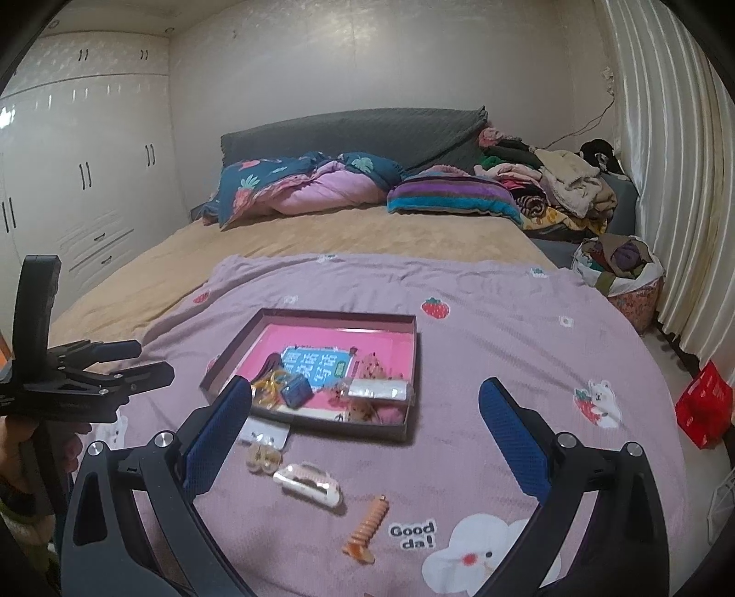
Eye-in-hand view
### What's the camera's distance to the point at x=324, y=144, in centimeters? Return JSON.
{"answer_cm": 189.9}

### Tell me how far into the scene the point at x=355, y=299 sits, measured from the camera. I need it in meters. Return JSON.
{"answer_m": 0.602}

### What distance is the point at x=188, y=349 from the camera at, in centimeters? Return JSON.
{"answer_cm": 47.7}

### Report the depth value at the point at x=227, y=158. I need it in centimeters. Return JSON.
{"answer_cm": 199.7}

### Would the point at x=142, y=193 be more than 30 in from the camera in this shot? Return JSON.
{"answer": true}

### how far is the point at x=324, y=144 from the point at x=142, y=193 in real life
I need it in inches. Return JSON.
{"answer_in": 69.3}

